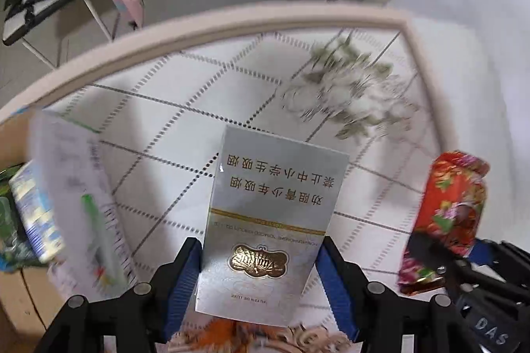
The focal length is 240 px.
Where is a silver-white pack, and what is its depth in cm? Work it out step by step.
Location: (271, 217)
Edges: (207, 217), (322, 243)
Span in pixels = √((322 − 207)² + (243 − 217)²) = 118 px
Actual span ≈ 5.1 cm
Distance = focal length × actual span / span in pixels = 240 × 5.1 / 118 = 10.4 cm
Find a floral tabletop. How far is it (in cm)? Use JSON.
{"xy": [177, 115], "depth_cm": 20.2}
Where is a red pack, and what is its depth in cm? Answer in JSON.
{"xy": [448, 209], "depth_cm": 11.7}
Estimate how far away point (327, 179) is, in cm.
9.5
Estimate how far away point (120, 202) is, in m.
0.195
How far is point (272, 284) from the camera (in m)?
0.105
